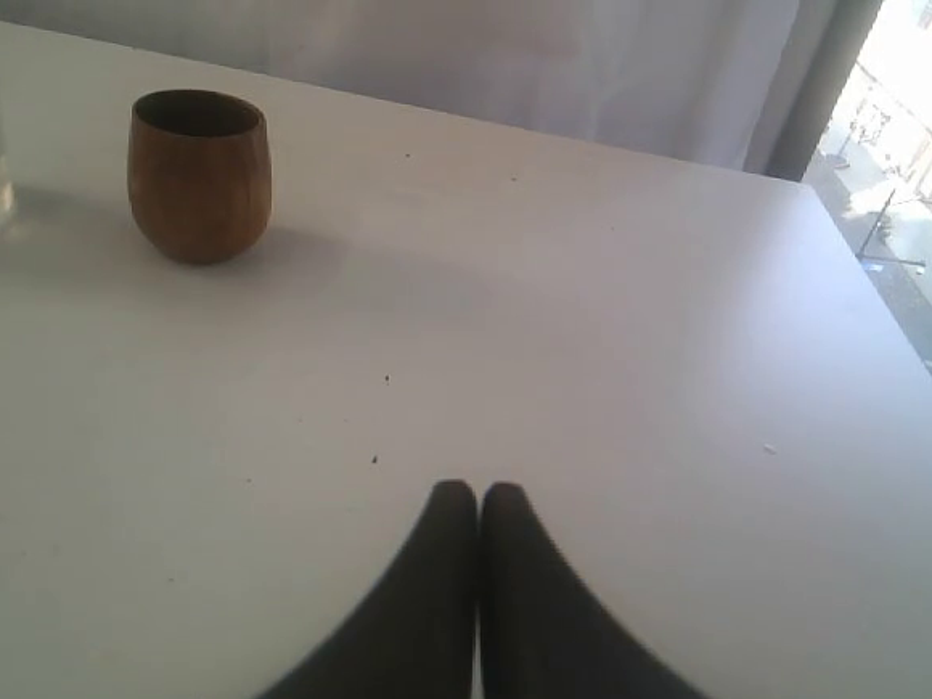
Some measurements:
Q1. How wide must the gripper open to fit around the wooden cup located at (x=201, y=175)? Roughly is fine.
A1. I'd put it at 0.08 m.

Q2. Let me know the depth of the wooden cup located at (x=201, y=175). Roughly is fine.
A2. The wooden cup located at (x=201, y=175) sits about 0.41 m away.

